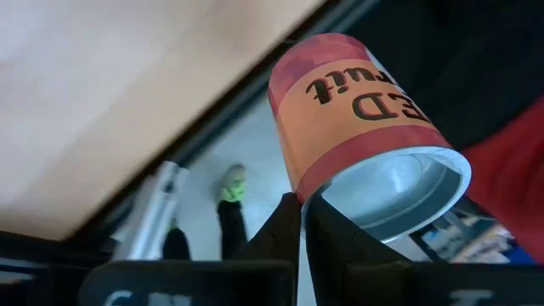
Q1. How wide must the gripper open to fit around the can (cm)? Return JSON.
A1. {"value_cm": 5.7}

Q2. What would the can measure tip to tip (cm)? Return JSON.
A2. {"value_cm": 10.4}

